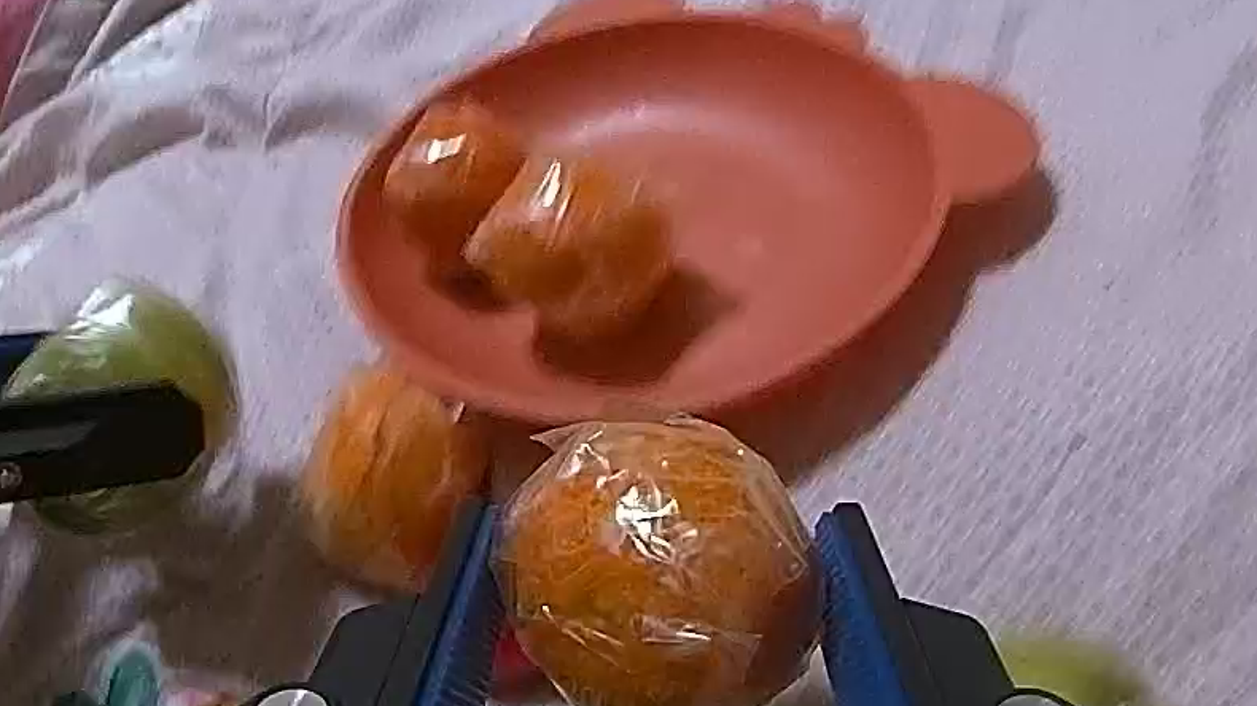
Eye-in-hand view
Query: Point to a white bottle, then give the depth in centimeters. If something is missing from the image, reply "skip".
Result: skip
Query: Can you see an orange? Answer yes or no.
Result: Yes.
